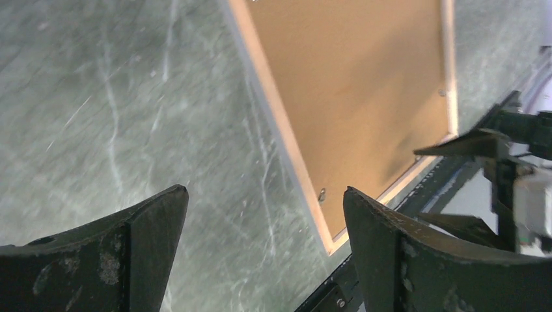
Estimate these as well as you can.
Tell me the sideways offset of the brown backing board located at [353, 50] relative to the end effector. right by 9.8 centimeters
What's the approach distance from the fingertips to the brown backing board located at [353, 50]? 23.2 centimeters
